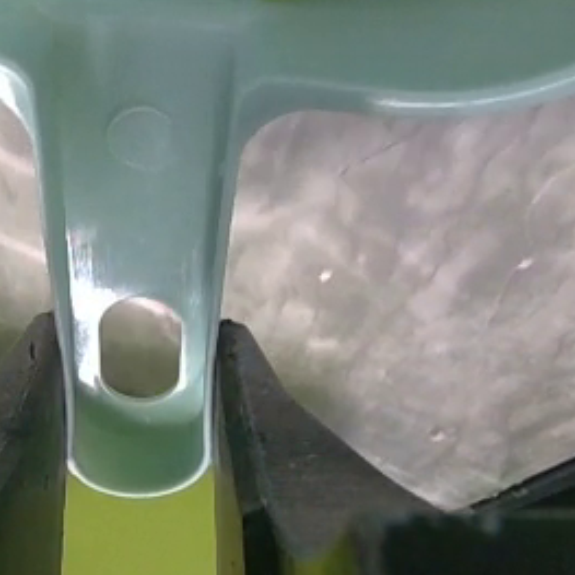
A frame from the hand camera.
To hold on to the handle for as long as possible while panning, which way should the camera go, right or left? -> left
If you stood beside the camera facing the same way as the lens, which side is the handle on, right or left? -> left
